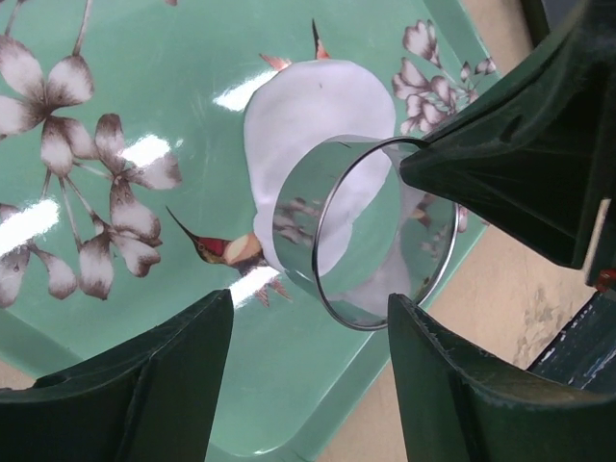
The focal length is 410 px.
### Between the spot at (62, 206) and the spot at (218, 405), what's the distance (centimeters)? Just the number.
13.2

### How far away from the viewer does the spot at (218, 405) sit (centimeters)? Just the number.
23.3

### depth from camera for the spot at (577, 271)
(Unit: centimeters) Just the number.
37.3

